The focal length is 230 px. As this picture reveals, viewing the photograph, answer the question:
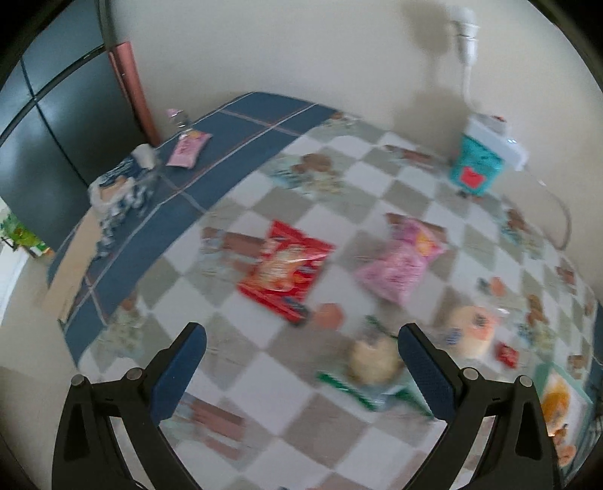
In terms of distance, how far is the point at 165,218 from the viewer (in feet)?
0.983

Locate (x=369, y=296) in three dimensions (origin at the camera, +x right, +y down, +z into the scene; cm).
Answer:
(7.5, 4.0, 24.0)

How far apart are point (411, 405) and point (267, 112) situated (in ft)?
1.872

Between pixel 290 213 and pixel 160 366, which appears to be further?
pixel 290 213

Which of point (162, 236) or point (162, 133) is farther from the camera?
point (162, 133)

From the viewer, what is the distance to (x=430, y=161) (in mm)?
353

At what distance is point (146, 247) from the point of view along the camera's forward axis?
276mm

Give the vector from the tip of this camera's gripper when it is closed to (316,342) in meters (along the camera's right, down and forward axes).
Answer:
(0.016, 0.047, 0.089)

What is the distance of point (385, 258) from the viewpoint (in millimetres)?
225

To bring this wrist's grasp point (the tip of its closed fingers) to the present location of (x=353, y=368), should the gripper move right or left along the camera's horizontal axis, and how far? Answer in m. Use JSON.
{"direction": "right", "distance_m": 0.047}

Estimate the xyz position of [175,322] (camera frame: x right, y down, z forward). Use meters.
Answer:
(-0.141, 0.072, 0.227)

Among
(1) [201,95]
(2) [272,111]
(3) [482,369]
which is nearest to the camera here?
(3) [482,369]

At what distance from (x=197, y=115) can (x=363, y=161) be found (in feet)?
2.605

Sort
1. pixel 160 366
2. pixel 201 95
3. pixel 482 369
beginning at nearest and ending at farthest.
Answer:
pixel 160 366 < pixel 482 369 < pixel 201 95

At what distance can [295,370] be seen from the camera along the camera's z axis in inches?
8.10

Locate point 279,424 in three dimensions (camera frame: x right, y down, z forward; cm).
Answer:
(-2.0, 15.7, 17.9)

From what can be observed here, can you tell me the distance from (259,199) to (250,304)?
148 mm

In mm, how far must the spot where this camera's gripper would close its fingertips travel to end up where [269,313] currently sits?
110

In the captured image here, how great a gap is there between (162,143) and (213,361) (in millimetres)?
478

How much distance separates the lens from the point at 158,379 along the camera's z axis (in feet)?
0.200

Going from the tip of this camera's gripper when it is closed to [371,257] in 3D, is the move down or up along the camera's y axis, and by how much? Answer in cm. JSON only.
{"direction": "up", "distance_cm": 3.7}

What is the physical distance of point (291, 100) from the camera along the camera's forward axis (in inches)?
18.44

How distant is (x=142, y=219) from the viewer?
30.0 cm

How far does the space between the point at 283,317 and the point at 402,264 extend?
133mm

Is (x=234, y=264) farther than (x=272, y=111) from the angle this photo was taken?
No

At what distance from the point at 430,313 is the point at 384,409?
0.381ft

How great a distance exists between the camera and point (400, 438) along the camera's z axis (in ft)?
0.539
